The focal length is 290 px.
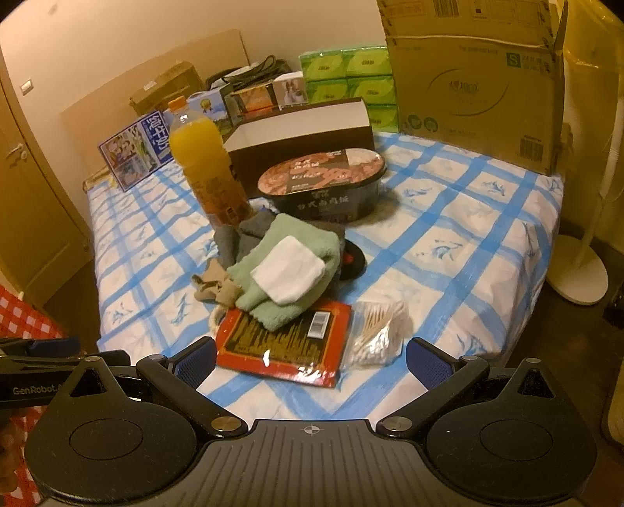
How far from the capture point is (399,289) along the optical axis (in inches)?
14.24

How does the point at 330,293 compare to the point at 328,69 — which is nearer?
the point at 330,293

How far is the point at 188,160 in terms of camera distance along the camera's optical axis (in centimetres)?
42.0

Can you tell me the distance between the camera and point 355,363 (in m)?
0.300

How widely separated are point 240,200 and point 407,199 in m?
0.297

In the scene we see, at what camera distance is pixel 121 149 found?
0.857 meters

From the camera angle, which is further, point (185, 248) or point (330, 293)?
point (185, 248)

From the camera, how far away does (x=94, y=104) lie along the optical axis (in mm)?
1172

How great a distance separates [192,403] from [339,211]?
0.422 metres

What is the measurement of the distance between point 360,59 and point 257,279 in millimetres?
639

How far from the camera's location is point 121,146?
0.853 m

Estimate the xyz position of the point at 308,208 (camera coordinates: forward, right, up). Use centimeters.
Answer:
(45.3, -0.4, 9.6)

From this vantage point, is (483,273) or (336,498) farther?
(483,273)

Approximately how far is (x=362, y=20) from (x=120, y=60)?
1.434 meters

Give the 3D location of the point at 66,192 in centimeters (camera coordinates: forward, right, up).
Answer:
(132.8, -156.1, 49.2)

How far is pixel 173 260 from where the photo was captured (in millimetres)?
520

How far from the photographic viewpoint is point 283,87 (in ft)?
2.573
